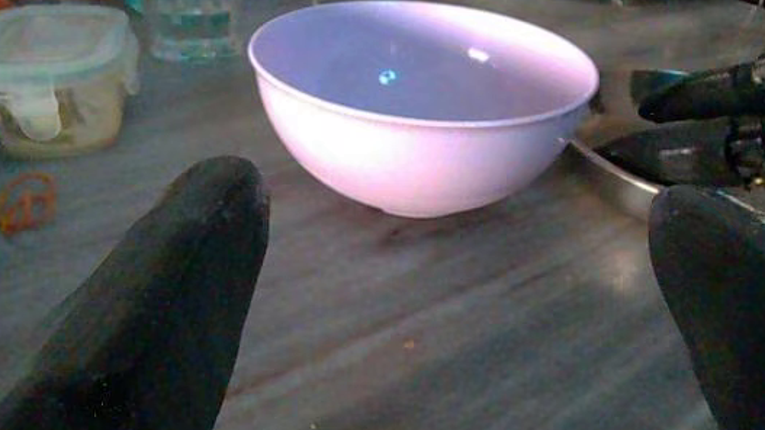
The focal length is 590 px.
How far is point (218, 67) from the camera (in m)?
0.360
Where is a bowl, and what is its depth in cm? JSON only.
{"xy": [437, 135], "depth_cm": 18.8}
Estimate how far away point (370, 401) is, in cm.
16.1
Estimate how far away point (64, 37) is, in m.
0.264
